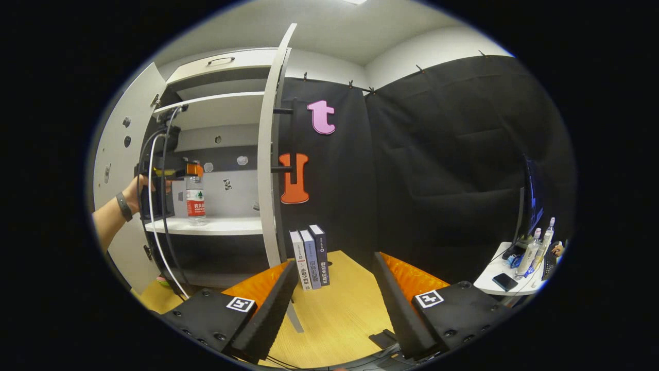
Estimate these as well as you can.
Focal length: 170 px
Out of the surface at (328,74) and the shelf at (226,225), closest to the camera is the shelf at (226,225).
Along the camera's viewing axis, the wooden table at (340,314) is forty-two centimetres out.
From where the picture was taken, the surface at (364,237) is about one hundred two centimetres away.
